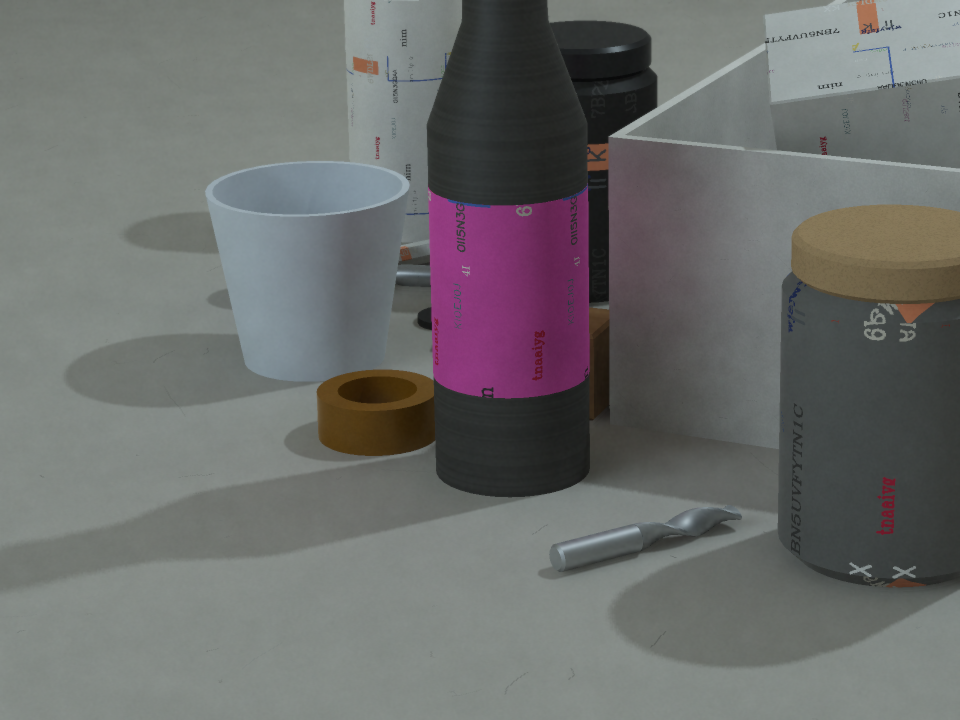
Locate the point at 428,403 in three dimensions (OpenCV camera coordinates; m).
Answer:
(-0.020, 0.017, 1.097)

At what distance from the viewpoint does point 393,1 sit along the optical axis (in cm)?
130.7

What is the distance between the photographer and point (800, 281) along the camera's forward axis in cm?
95.4

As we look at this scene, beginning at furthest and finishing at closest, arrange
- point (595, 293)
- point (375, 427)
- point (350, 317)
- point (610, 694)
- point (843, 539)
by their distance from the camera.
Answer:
point (595, 293)
point (350, 317)
point (375, 427)
point (843, 539)
point (610, 694)

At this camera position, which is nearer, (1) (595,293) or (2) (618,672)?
(2) (618,672)

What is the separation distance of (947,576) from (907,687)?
0.269 ft

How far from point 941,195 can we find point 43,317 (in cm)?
44.3

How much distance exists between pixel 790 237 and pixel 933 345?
0.468 ft

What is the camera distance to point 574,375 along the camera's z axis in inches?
41.14

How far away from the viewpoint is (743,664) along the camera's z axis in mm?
908

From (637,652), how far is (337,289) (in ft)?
0.96

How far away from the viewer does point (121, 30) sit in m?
1.84

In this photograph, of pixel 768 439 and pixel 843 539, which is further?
pixel 768 439

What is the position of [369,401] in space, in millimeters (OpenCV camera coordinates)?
(-45, 17, 1127)

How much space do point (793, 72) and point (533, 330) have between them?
0.487 feet

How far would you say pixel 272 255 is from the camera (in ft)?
3.77

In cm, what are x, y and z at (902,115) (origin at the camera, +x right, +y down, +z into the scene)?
(16.2, -9.4, 105.8)

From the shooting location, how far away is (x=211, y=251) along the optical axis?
1.36 metres

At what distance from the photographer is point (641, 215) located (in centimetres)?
108.6

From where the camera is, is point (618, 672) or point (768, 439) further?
point (768, 439)

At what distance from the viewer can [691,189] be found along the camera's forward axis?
107.3 cm

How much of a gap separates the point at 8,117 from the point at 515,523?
69.4 cm

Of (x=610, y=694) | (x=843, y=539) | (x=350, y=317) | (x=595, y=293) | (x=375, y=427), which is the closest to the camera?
(x=610, y=694)
